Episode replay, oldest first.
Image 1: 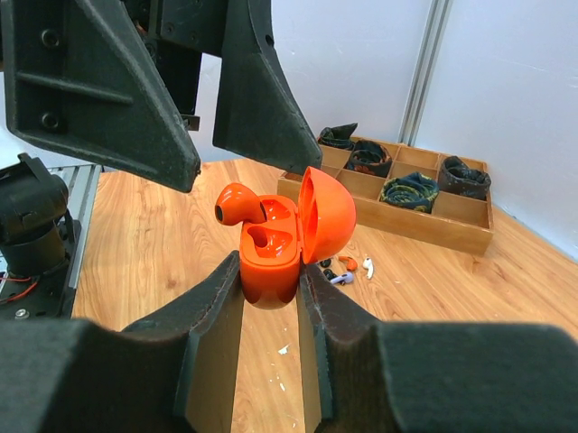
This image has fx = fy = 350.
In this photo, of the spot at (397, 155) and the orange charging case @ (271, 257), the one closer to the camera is the orange charging case @ (271, 257).
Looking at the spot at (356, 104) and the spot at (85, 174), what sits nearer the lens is the spot at (85, 174).
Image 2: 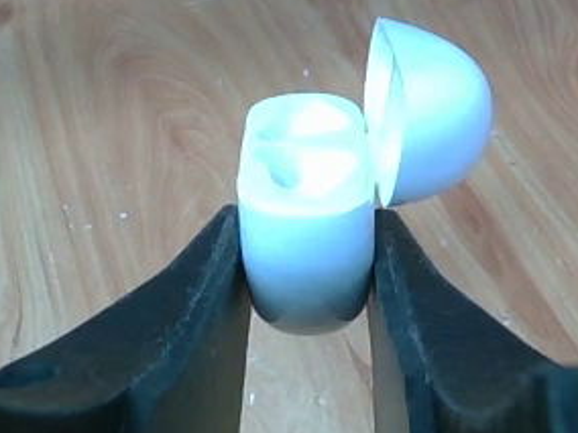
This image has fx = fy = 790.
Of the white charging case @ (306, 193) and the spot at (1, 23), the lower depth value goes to the white charging case @ (306, 193).
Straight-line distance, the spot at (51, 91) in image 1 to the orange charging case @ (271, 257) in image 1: 0.104 meters.
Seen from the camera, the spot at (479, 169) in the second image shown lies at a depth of 0.323 meters.
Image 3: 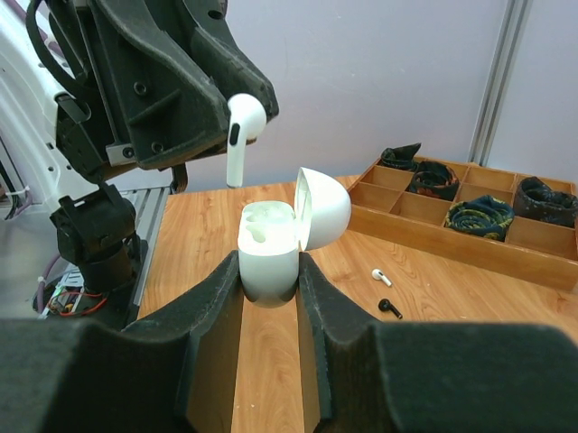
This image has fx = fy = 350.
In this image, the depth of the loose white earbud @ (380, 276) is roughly 0.493 meters.
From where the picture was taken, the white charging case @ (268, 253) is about 0.110 meters away.
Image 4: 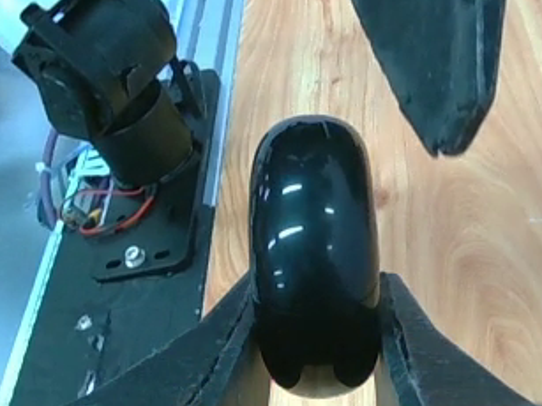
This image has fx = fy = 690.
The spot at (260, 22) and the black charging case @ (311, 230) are 0.539 meters apart.
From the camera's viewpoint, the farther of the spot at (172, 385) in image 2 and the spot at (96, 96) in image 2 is the spot at (96, 96) in image 2.
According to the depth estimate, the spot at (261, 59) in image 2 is 0.365 meters from the camera.
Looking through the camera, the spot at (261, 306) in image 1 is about 0.119 meters away.
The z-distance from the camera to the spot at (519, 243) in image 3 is 0.531 meters.
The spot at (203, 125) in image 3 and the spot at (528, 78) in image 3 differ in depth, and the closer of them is the spot at (203, 125) in image 3.
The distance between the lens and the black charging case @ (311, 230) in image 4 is 0.102 meters.
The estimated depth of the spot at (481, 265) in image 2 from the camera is 0.303 meters.
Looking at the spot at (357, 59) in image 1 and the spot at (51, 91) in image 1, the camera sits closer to the spot at (51, 91) in image 1.
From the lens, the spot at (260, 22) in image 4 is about 0.615 meters away.
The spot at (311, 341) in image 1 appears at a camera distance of 0.073 meters.
